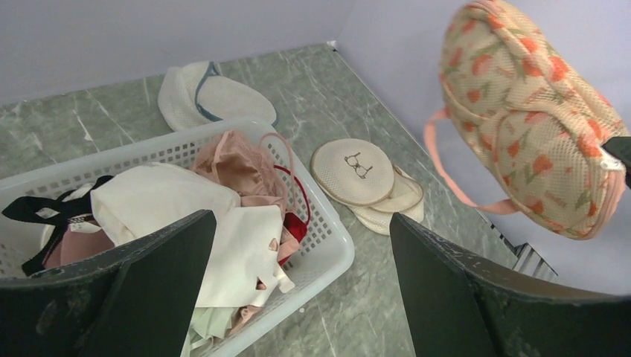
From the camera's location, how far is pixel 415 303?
112 mm

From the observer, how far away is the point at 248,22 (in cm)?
63.2

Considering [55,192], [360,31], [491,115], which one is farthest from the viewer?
[360,31]

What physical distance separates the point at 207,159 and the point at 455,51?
1.195 ft

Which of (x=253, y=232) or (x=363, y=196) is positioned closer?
(x=253, y=232)

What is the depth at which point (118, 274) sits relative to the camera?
77mm

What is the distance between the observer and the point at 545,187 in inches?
13.11

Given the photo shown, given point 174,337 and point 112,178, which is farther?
point 112,178

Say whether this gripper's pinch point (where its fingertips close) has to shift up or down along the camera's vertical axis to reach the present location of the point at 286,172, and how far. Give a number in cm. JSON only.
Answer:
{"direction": "up", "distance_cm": 3.0}

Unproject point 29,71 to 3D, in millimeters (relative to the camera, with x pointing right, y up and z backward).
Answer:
(-399, 153, -444)

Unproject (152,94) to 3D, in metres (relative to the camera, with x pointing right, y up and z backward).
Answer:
(-0.285, 0.152, -0.560)

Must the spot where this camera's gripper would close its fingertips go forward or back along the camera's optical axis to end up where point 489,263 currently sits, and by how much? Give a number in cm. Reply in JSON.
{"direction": "back", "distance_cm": 6.1}

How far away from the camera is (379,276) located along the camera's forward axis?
21.49 inches

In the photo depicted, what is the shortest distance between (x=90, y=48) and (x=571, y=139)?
2.046ft

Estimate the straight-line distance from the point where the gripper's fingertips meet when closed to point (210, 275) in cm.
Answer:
22.3

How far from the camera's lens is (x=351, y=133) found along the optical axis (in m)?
0.709

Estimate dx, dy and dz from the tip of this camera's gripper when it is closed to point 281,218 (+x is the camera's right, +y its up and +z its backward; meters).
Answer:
(-0.037, -0.032, -0.271)

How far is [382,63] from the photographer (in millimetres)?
825

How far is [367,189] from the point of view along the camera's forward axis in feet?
1.941

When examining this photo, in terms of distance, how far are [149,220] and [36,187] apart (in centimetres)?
12.2

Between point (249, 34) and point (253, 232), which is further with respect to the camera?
point (249, 34)

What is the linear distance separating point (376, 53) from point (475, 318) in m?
0.843

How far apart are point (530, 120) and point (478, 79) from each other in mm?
86

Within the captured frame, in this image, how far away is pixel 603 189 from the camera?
0.280 meters

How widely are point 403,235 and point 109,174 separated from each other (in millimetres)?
365

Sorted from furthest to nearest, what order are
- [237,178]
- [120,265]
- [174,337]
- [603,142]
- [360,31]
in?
[360,31] > [237,178] > [603,142] > [174,337] > [120,265]

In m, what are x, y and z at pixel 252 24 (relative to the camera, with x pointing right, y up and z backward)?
(-0.125, 0.315, -0.645)
